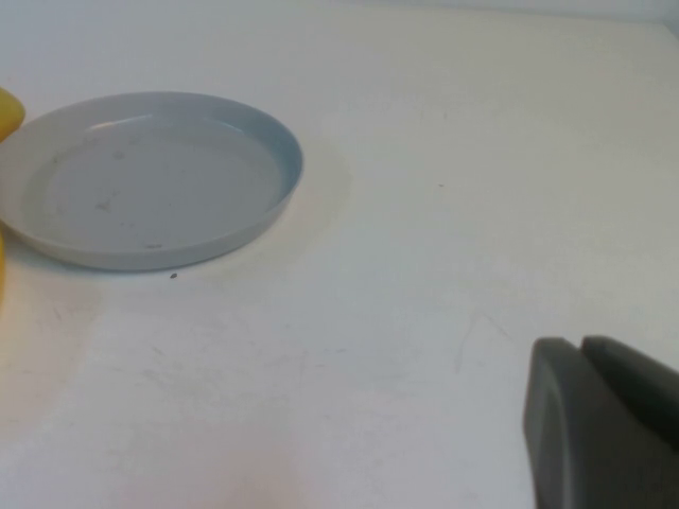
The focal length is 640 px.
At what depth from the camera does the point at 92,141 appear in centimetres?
44.3

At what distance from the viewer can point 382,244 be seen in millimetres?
387

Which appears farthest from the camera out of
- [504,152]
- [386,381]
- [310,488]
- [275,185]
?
[504,152]

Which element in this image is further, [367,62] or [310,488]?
[367,62]

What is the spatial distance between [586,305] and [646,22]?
0.549 m

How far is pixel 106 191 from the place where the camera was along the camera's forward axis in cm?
40.2

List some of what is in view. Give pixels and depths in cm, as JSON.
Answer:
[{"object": "grey plate", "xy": [150, 180], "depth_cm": 41.4}]

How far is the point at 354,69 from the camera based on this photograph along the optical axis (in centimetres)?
59.4

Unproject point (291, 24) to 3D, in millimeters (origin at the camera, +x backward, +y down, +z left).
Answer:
(-672, -253, 48)

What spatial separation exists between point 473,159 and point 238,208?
18.6 centimetres

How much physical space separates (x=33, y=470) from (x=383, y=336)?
16.6 cm

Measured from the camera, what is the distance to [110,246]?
0.363 metres

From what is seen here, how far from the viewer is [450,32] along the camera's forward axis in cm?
68.8

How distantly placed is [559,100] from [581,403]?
1.746 feet

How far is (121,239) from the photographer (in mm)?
368

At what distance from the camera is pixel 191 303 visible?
1.101 feet

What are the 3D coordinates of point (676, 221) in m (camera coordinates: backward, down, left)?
(-0.430, -0.031, -0.224)

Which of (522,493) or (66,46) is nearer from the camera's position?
(522,493)
